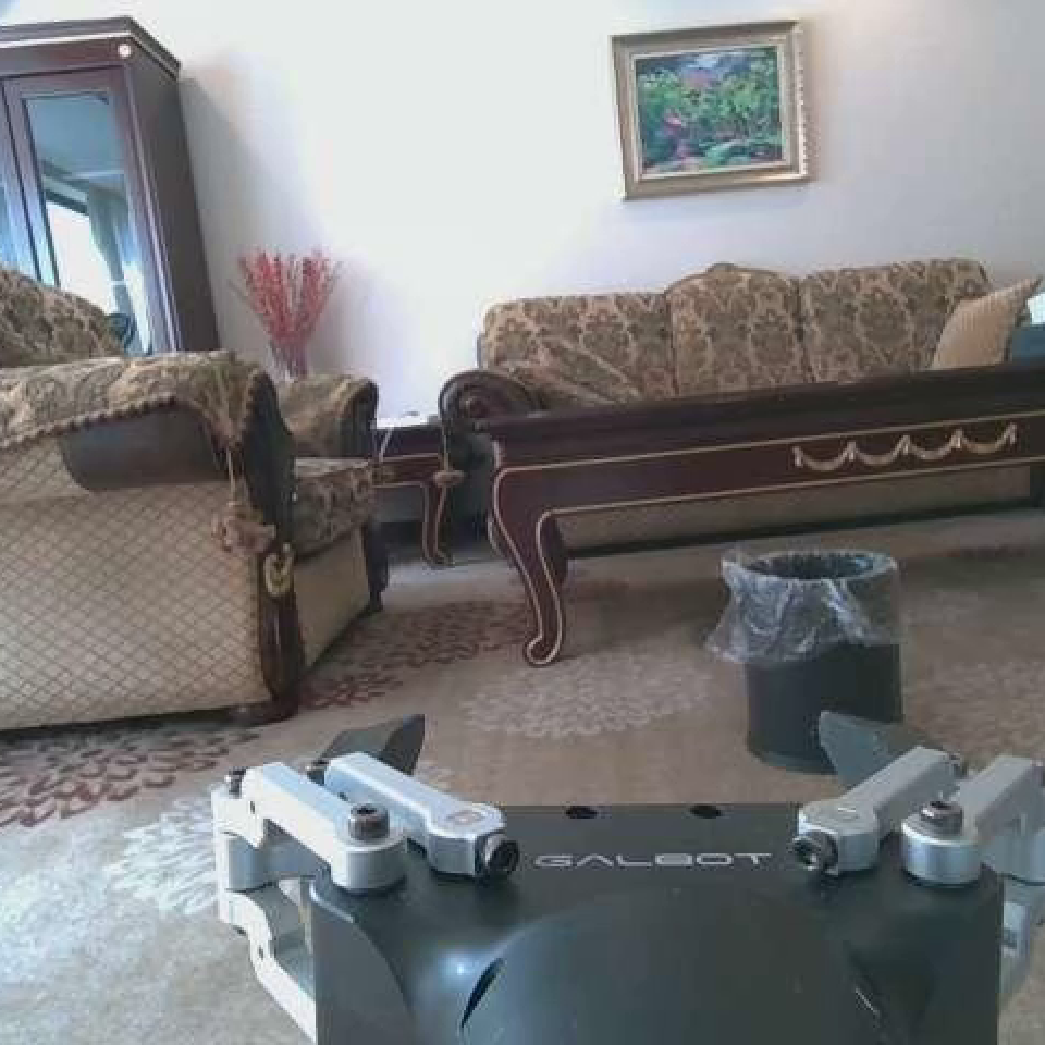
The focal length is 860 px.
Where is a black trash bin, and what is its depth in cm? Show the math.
Pixel: (810, 621)
Opposite edges: (741, 661), (900, 661)
Size in pixels = 900 - 741 = 159 px
True size ≈ 20.8 cm
Distance = focal length * true size / size in pixels = 860 * 20.8 / 159 = 112.5 cm
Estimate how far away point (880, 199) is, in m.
3.637
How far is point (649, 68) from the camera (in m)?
3.530
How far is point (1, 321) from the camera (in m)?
1.784
